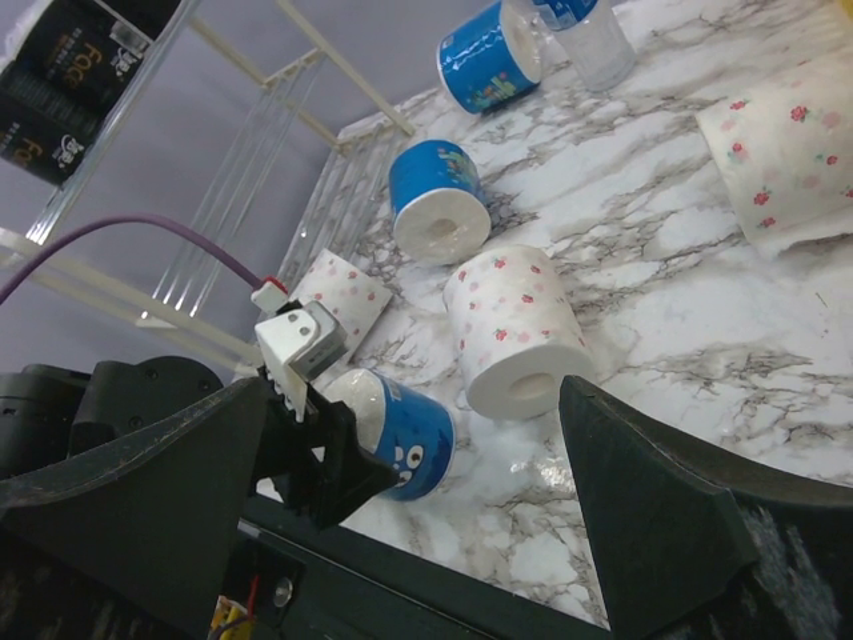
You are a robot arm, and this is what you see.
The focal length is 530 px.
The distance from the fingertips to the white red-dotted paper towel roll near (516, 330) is 268 mm.
